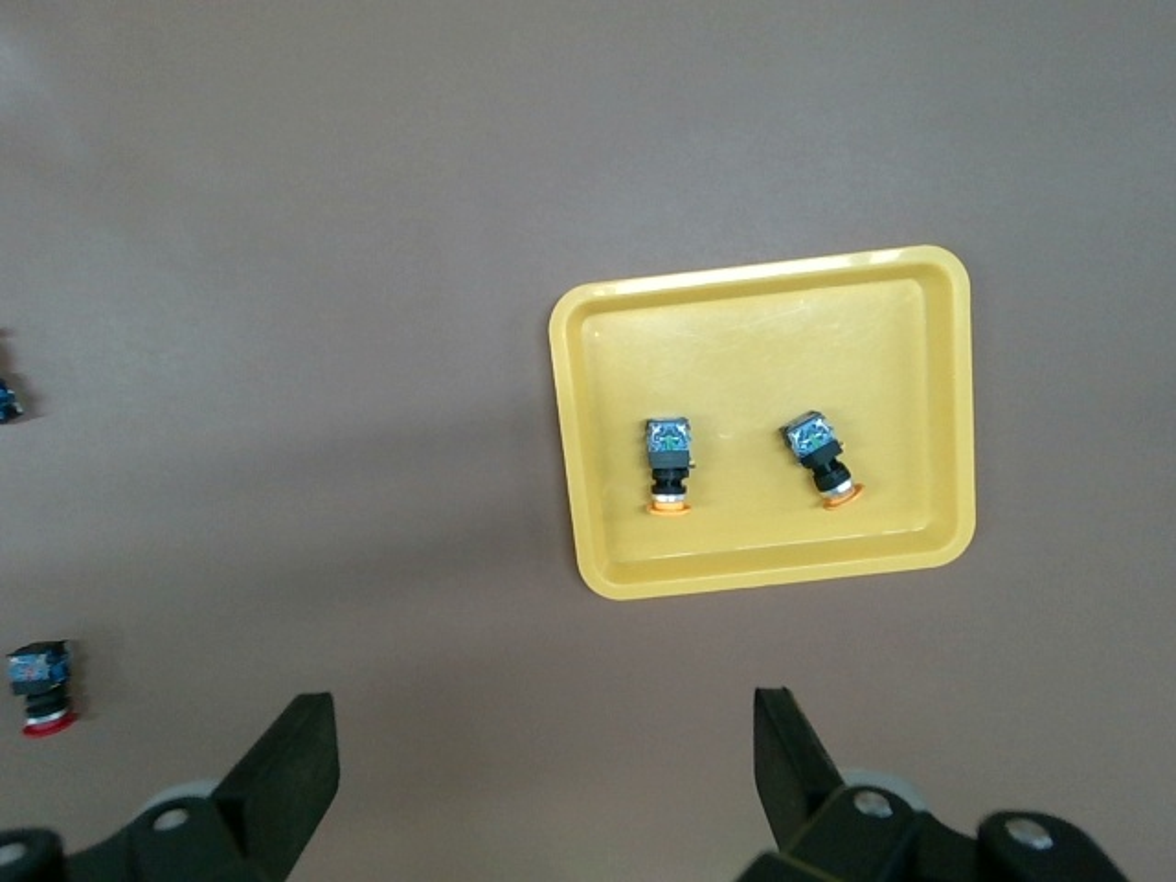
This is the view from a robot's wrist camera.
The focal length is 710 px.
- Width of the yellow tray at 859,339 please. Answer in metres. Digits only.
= 0.331
